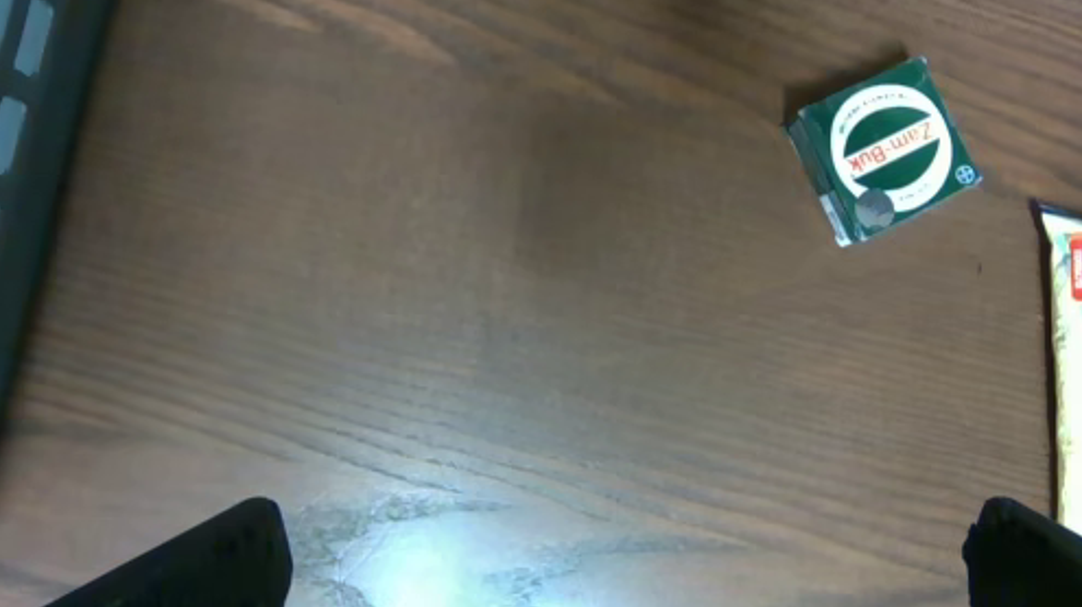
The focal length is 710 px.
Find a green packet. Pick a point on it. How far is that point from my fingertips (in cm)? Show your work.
Where the fingertips would meet: pixel (615, 541), depth ≈ 9.5 cm
Green packet: pixel (875, 138), depth ≈ 30.6 cm
Ahead = object depth - fingertip depth = 30.6 - 9.5 = 21.1 cm
Right of the fingertips ≈ 11.0 cm
Down from the fingertips ≈ -9.9 cm
Total distance = sqrt(ahead^2 + right^2 + down^2) = sqrt(21.1^2 + 11.0^2 + (-9.9)^2) = 25.8 cm
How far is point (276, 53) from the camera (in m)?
0.303
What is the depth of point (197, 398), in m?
0.291
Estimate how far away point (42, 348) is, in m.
0.286
